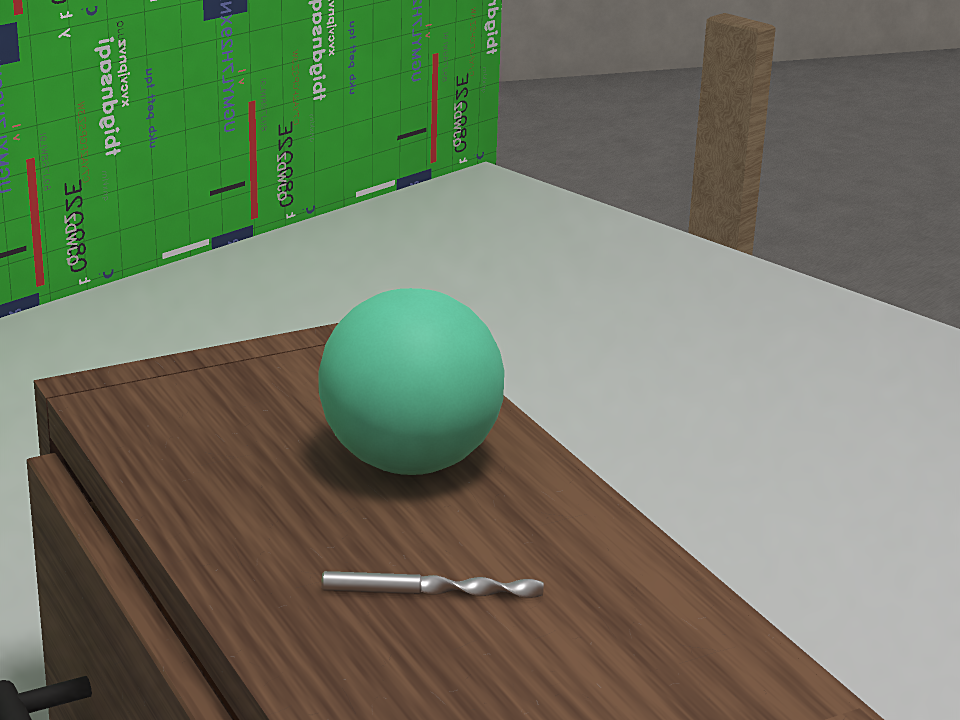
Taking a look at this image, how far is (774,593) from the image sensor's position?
903mm

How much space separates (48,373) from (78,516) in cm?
44.8

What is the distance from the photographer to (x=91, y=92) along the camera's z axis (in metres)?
1.160

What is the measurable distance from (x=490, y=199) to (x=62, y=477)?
0.731 m

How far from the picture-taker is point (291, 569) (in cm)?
60.3

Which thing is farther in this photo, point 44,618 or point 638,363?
point 638,363

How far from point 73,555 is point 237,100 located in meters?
0.638

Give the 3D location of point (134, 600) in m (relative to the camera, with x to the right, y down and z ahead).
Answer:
(-0.117, 0.081, 0.618)

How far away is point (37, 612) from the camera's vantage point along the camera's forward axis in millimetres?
869

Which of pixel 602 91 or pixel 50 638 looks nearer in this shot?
pixel 50 638

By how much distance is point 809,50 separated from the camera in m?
4.109

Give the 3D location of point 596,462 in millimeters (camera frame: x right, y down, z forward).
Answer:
(65, 57, 1018)

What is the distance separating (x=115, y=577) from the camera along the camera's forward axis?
630mm

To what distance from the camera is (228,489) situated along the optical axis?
0.649 m

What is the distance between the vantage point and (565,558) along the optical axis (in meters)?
0.615

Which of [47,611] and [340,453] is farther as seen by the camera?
[47,611]

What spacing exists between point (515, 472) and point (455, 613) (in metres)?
0.095

